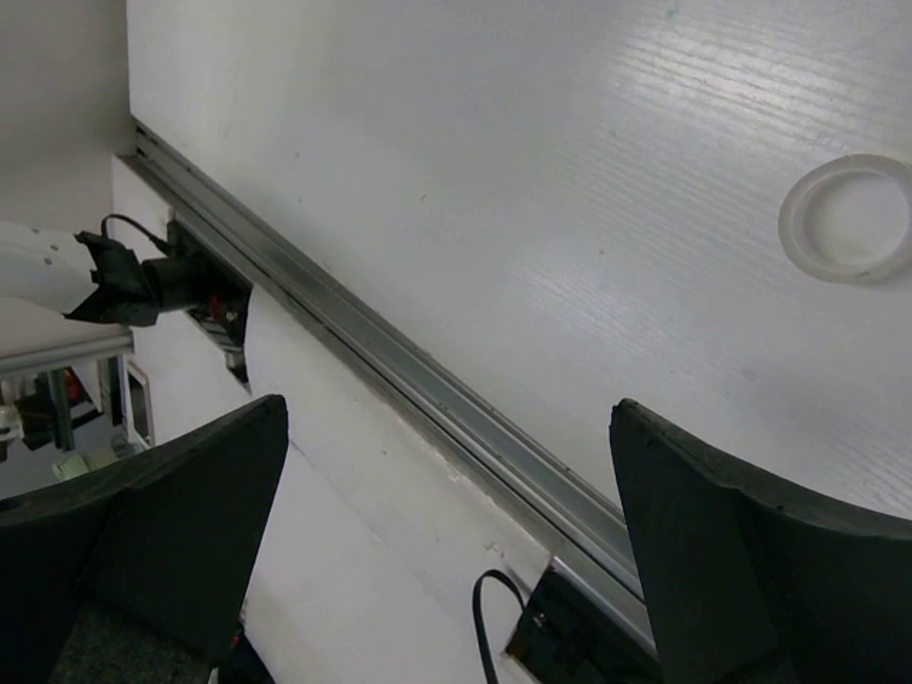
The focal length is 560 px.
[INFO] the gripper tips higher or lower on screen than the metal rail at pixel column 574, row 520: Higher.
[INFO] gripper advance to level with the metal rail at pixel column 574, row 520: 2.6 inches.
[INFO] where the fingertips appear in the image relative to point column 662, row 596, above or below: Above.
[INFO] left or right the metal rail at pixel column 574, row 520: Right.
